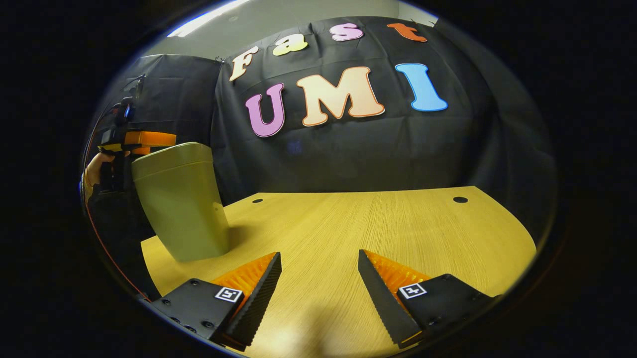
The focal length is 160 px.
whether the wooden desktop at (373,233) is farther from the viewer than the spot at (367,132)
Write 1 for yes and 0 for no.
0
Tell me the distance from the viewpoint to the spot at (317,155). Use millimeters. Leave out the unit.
701
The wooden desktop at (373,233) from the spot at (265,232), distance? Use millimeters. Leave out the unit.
290
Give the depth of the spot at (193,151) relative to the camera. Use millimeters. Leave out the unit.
233
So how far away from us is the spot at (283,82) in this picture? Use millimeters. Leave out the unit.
644
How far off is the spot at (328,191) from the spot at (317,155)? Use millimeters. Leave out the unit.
195
